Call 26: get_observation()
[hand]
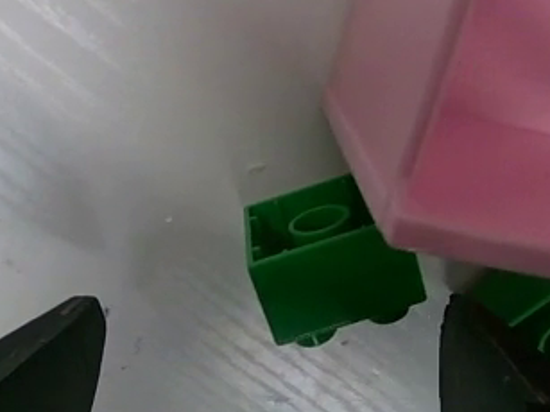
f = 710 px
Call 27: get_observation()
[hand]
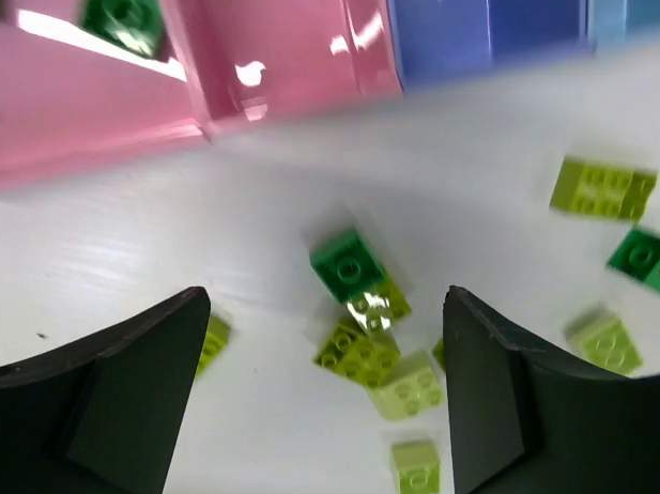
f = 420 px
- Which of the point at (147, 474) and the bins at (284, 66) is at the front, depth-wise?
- The point at (147, 474).
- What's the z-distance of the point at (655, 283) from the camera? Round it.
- About 0.25 metres.
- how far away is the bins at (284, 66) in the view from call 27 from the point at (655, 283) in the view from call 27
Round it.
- About 0.25 metres.
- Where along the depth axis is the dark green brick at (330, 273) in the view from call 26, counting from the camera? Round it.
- About 0.13 metres.
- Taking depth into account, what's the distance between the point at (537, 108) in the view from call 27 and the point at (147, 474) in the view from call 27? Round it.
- About 0.25 metres.
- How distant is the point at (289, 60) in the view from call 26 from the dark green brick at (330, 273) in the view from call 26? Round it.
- About 0.05 metres.
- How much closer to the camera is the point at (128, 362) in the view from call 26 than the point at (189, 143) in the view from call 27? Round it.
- 0.05 metres.
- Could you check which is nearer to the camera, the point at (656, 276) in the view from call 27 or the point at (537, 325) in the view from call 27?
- The point at (656, 276) in the view from call 27.
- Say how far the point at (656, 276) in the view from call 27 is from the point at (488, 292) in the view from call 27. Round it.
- About 0.10 metres.
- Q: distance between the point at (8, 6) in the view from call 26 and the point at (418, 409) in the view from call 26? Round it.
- About 0.14 metres.
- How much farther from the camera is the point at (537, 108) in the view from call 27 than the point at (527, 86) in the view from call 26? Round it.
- 0.09 metres.
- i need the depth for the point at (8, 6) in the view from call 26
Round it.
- About 0.14 metres.
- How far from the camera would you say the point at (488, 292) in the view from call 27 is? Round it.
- About 0.28 metres.
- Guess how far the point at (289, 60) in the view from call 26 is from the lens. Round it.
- About 0.15 metres.
